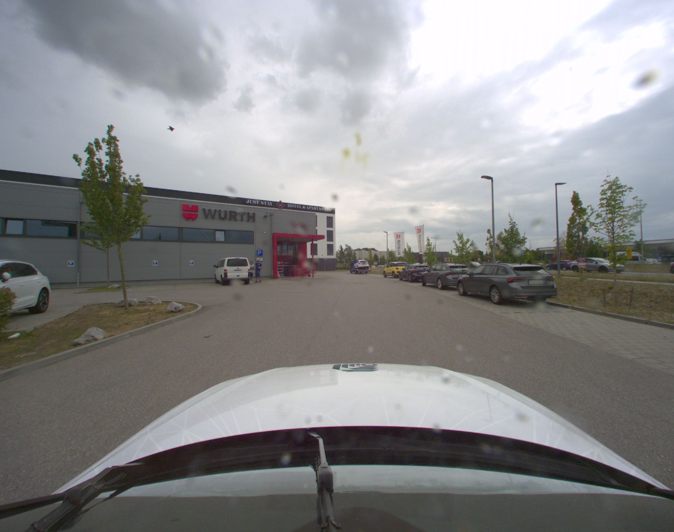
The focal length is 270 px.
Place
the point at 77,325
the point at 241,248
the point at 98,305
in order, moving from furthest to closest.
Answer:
the point at 241,248 > the point at 98,305 > the point at 77,325

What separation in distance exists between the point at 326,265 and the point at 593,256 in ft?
167

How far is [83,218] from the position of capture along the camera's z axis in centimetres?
2022

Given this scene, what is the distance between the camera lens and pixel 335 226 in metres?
64.5

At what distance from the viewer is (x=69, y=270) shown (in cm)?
1988

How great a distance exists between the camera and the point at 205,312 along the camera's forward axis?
8911 millimetres

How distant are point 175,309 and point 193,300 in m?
3.88

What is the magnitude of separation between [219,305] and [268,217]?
57.3 ft

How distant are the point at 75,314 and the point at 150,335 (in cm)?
524

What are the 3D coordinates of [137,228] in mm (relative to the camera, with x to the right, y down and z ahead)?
(-6709, -1257, 9630)

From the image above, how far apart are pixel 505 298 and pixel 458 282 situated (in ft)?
9.04

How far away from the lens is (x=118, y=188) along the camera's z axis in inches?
362

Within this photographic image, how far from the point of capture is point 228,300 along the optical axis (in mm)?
12065

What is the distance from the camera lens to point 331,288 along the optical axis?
54.0 feet

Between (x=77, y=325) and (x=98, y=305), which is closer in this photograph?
(x=77, y=325)

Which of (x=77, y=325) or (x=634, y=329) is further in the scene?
(x=77, y=325)

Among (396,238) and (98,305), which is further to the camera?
(396,238)

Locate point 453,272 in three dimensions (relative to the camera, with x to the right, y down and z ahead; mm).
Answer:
(6213, 352, 14234)

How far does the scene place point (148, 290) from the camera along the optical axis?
55.0ft

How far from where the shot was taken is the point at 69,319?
827cm

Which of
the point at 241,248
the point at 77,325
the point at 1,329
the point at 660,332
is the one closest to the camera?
the point at 660,332

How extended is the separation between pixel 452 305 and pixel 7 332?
37.6 feet

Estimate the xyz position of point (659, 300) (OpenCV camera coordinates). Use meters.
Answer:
(14.64, 1.55, 11.71)
